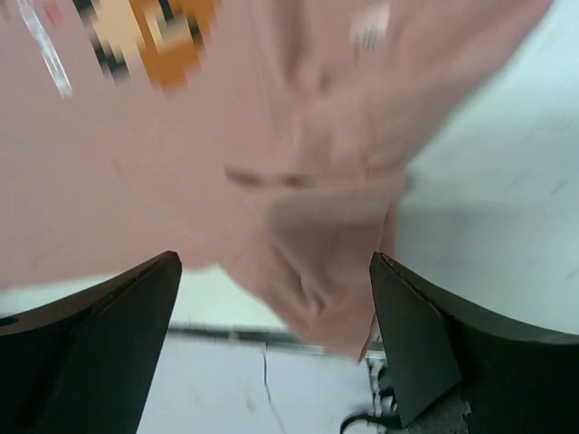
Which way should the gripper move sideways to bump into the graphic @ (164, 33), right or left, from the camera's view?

left

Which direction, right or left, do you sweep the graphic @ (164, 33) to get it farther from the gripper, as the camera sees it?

left

